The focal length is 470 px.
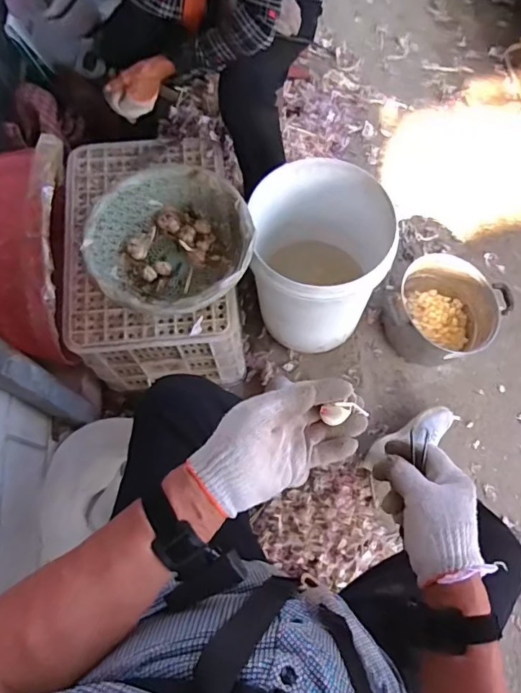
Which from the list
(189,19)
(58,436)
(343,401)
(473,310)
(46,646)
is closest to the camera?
(46,646)

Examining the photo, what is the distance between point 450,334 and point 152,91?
1048mm

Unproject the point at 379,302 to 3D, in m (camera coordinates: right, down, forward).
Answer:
(0.369, -0.127, 1.438)

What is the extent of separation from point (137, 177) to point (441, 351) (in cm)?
87.0

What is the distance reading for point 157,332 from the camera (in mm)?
1077

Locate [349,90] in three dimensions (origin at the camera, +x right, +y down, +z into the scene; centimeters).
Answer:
(34.8, -96.6, 190.4)

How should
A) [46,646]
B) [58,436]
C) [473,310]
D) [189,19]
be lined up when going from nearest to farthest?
[46,646] → [58,436] → [189,19] → [473,310]

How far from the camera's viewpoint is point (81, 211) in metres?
1.26

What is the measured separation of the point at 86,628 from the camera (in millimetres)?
362

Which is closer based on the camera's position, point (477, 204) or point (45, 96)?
point (45, 96)

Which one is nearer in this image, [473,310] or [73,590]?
[73,590]

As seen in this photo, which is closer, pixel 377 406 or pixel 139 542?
pixel 139 542

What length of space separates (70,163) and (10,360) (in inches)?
26.95

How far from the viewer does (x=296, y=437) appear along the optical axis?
0.46 meters

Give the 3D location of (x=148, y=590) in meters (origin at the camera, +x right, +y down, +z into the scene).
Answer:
(-0.098, 0.216, 0.394)

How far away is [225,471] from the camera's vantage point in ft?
1.30

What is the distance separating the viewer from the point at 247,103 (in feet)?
3.95

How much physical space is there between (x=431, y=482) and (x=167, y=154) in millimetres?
1141

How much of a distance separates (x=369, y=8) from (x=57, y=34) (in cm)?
136.6

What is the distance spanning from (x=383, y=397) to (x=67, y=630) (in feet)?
3.47

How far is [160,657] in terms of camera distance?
1.135 ft

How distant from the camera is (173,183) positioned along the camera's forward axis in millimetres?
1133

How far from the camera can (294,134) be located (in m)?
1.63
